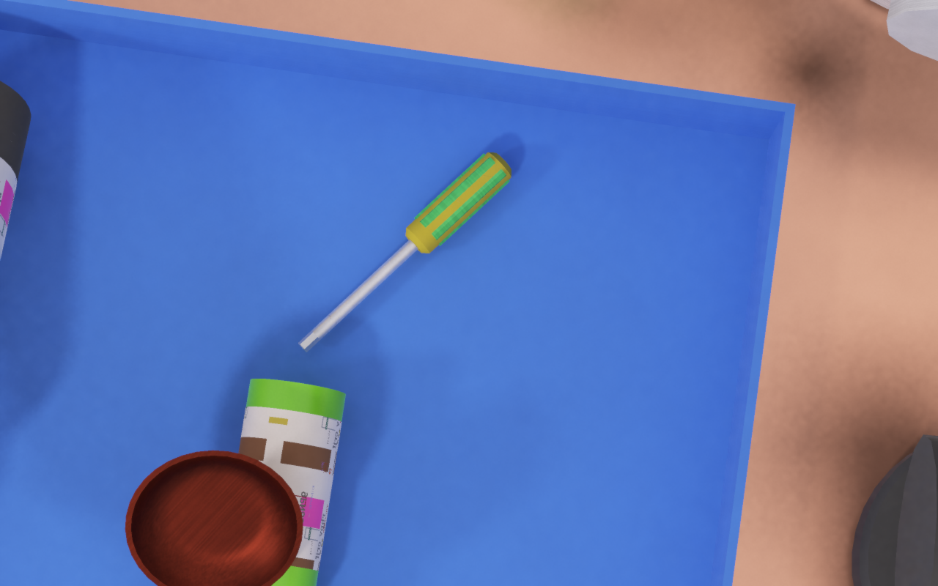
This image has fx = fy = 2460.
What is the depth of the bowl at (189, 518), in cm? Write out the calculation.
Actual size ≈ 8.9 cm
Edges: (126, 518), (302, 518)
Apparent size = 302 - 126 = 176 px
Distance = focal length * actual size / apparent size = 2460 * 8.9 / 176 = 124.4 cm
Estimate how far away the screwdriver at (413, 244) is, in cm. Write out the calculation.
Actual size ≈ 14.9 cm
Edges: (302, 347), (504, 160)
Apparent size = sqrt((504 - 302)^2 + (347 - 160)^2) = 275 px
Distance = focal length * actual size / apparent size = 2460 * 14.9 / 275 = 133.3 cm
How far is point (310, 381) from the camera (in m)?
1.337
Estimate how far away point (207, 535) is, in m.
1.267
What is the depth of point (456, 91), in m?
1.350
